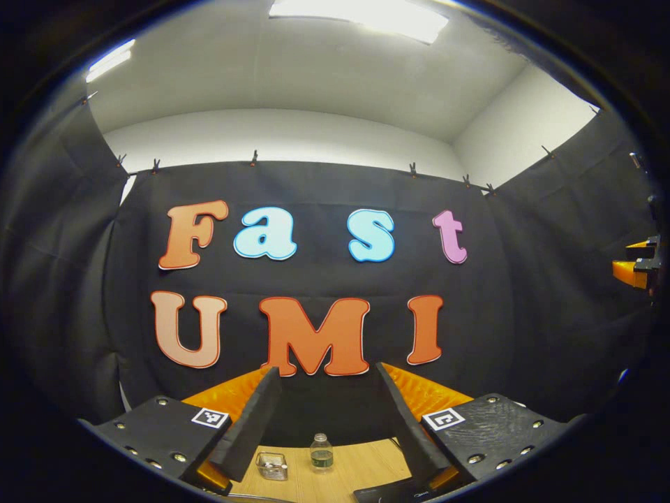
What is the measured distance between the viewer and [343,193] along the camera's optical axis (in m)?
0.637

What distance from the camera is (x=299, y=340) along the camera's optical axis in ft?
1.784

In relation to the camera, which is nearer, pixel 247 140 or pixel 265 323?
pixel 265 323

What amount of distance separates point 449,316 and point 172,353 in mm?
873

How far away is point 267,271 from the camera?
1.813ft

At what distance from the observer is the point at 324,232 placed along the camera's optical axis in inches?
23.53

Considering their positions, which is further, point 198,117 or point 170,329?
point 198,117

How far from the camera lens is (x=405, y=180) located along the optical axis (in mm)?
718

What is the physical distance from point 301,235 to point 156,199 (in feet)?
1.600

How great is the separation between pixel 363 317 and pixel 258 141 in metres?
1.404

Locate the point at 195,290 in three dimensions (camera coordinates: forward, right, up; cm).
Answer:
(51.0, -37.5, -11.8)

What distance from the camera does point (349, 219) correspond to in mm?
618

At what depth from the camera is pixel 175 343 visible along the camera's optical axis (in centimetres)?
46.6

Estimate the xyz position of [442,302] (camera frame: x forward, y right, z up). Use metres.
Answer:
(0.636, 0.342, -0.180)

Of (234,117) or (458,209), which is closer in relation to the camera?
(458,209)

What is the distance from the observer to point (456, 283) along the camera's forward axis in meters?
0.660

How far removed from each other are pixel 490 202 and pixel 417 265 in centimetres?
57.3
